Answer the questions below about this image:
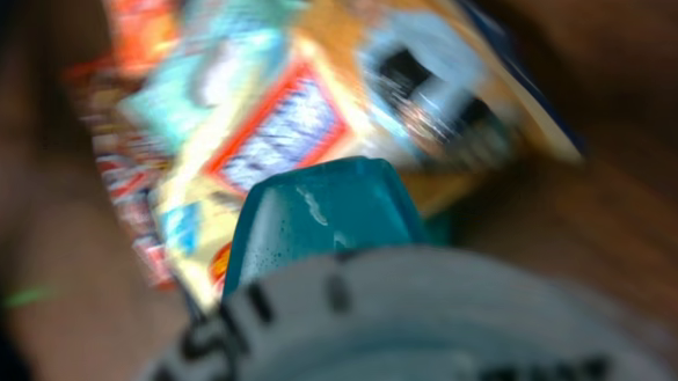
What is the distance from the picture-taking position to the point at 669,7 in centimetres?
15.8

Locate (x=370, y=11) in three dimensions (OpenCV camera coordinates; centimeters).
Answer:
(1.2, -7.0, 14.7)

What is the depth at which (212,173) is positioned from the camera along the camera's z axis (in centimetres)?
19.0

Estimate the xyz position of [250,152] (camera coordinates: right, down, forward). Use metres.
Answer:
(-0.043, -0.019, 0.182)

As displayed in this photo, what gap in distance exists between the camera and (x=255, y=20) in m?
0.193

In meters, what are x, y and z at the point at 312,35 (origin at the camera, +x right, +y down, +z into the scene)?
(-0.011, -0.065, 0.158)

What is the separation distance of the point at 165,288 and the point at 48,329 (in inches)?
6.10

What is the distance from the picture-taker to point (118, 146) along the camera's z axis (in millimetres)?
244

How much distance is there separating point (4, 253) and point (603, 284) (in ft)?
1.555

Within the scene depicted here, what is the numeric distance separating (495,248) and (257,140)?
0.417ft

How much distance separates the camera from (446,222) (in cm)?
19.3

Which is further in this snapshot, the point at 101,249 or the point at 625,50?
the point at 101,249

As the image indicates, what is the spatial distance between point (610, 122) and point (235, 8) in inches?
7.40

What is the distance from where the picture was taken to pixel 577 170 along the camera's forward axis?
0.564 ft

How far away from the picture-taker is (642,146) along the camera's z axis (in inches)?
6.41

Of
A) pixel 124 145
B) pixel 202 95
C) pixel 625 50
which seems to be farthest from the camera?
pixel 124 145

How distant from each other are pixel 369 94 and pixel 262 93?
0.053 m

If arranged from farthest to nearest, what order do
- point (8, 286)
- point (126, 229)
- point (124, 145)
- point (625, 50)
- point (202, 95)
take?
point (8, 286) > point (126, 229) > point (124, 145) > point (202, 95) > point (625, 50)

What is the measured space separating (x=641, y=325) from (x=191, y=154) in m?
0.223

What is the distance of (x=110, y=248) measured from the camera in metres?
0.291

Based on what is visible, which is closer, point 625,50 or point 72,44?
point 625,50

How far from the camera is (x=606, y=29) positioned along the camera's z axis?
166mm

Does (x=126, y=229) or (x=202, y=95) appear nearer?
(x=202, y=95)
